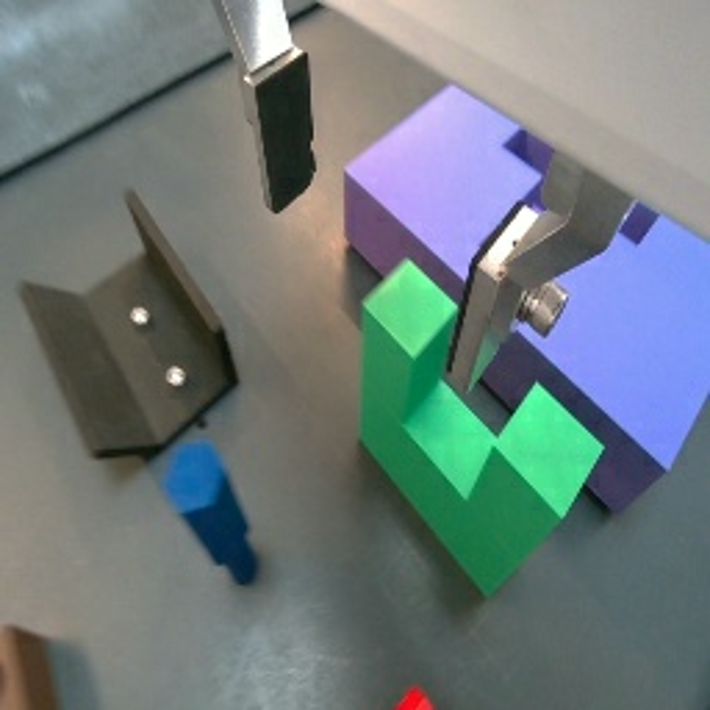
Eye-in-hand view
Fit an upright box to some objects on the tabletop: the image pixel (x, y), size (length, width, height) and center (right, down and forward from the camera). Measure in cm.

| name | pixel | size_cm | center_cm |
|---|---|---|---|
| blue hexagonal peg | [198, 486] | [2.0, 2.0, 10.1] | [-5.9, 6.1, 19.7] |
| green U-shaped block | [492, 500] | [9.8, 3.2, 10.0] | [4.7, 3.4, 21.7] |
| black angled bracket | [140, 356] | [11.9, 8.5, 4.9] | [-14.7, -1.2, 27.6] |

